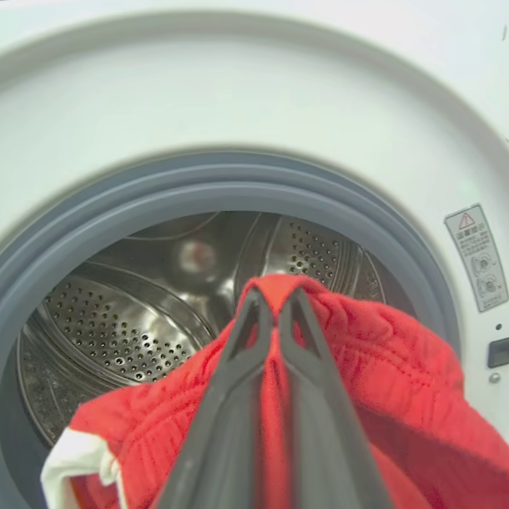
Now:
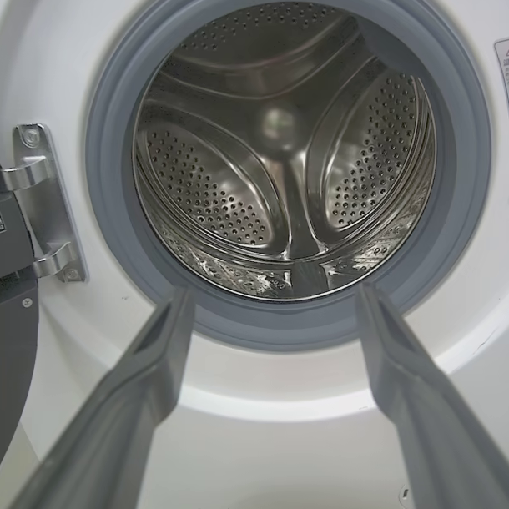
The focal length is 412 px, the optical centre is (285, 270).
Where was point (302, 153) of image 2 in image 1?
[229, 282]
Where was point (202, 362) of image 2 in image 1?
out of view
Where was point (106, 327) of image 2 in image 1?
out of view
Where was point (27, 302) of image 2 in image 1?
out of view
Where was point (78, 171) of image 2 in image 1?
out of view
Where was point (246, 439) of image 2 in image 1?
out of view
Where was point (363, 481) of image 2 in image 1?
out of view
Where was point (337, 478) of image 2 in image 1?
out of view
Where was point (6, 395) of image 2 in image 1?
out of view
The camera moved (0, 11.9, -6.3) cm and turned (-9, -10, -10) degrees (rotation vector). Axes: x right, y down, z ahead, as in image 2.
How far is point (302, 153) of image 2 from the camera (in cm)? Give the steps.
Match in image 1: (229, 282)
Lens distortion: small
With the camera's turn undone = (229, 282) rotated by (9, 10, 10) degrees = (305, 214)
Parallax in y = 214 - 153 = 61 px
Pixels from centre = 214 - 270 = -56 px
Depth = (focal length * move down - pixels from centre * move ahead) / parallax = (412 * 11.9 - (-56) * (-6.3)) / 61 = (4902.8 - 352.8) / 61 = 4550 / 61 = 74.6 cm
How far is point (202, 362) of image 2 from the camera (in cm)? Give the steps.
Match in image 1: out of view, so can't triangulate
Estimated depth: about 43.7 cm
